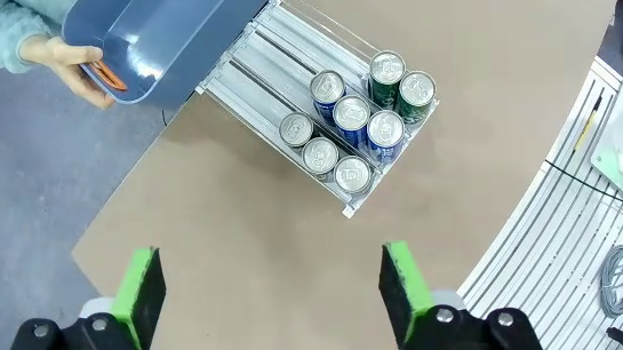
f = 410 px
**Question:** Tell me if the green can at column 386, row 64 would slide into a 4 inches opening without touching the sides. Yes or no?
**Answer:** Yes

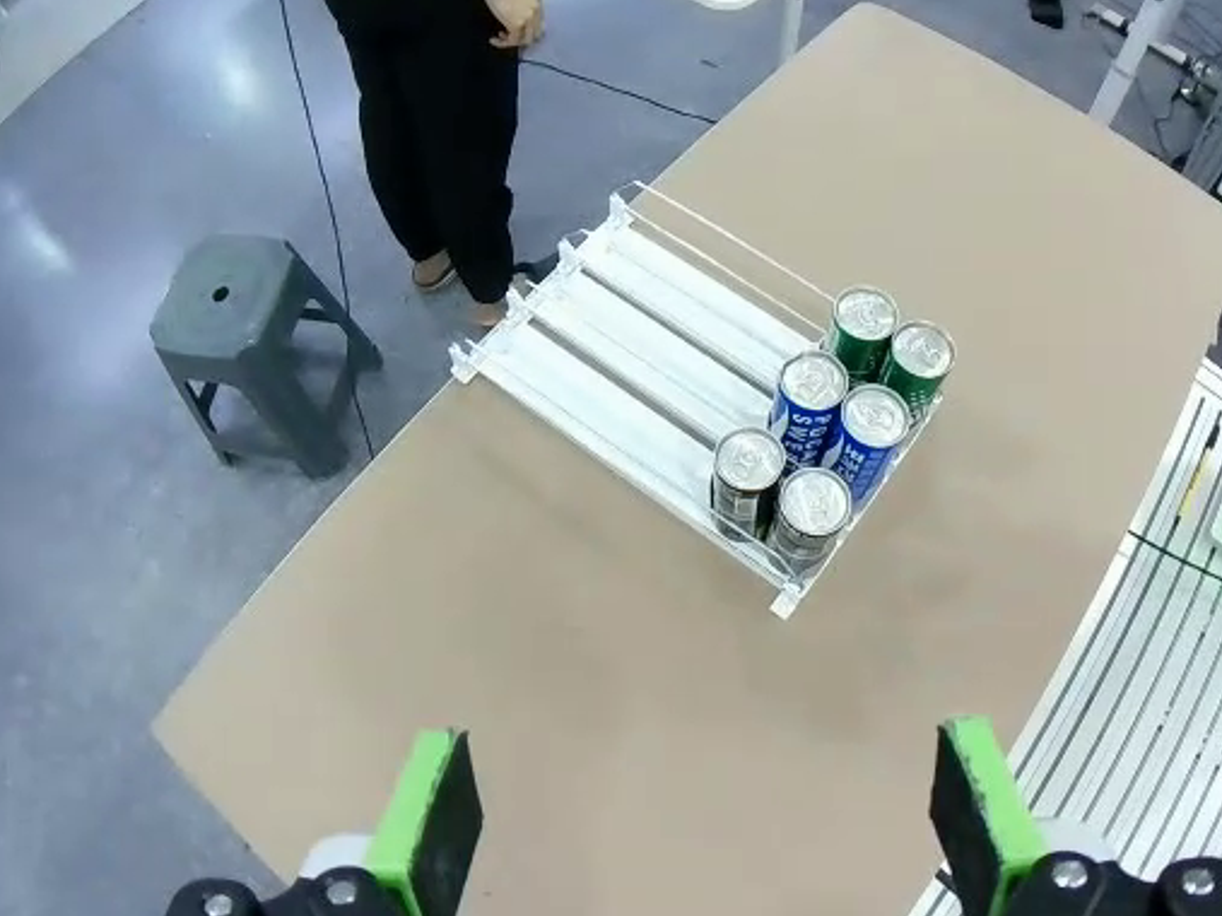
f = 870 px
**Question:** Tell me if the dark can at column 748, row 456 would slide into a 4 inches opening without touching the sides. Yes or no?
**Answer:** Yes

